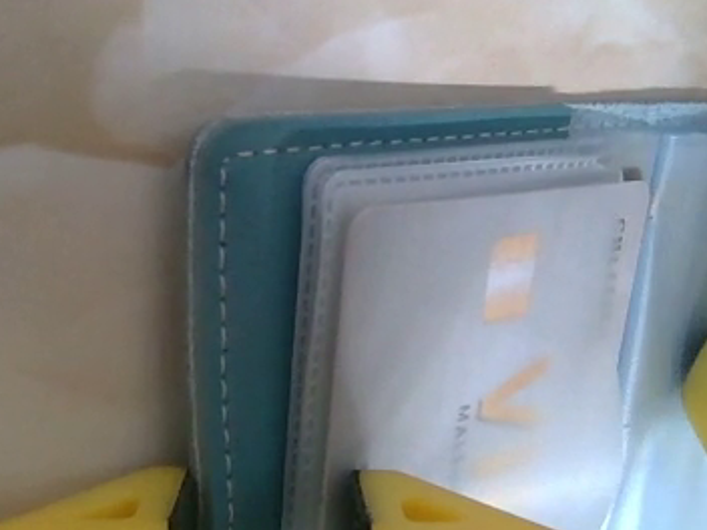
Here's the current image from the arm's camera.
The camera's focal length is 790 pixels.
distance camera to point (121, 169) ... 79 mm.
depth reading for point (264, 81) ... 86 mm.
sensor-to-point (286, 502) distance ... 93 mm.
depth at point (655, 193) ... 123 mm.
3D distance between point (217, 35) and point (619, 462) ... 93 mm.
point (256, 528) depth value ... 93 mm.
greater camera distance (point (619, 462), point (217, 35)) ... Point (619, 462).
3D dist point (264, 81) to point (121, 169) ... 19 mm.
